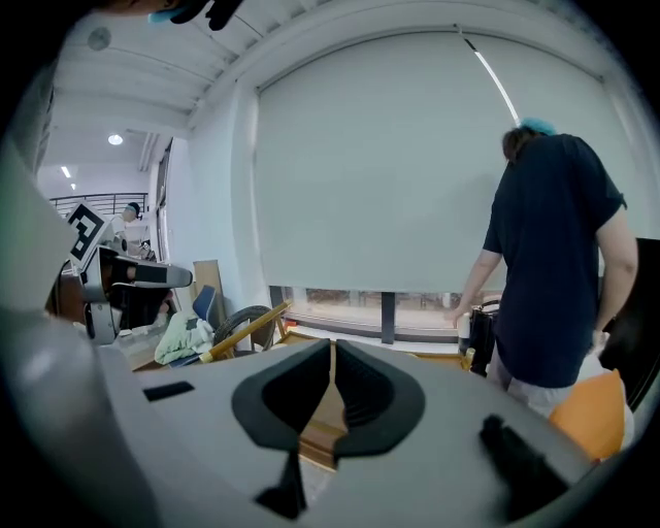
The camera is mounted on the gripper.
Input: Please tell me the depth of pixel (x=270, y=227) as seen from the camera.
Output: 104.6 centimeters
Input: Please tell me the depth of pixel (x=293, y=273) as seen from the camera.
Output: 102.4 centimeters
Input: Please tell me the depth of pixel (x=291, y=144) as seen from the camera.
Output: 87.4 centimeters
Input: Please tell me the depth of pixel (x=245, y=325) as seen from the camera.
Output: 101.2 centimeters
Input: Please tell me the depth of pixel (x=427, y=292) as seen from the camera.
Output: 69.3 centimeters
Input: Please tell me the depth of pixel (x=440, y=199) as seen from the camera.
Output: 60.3 centimeters
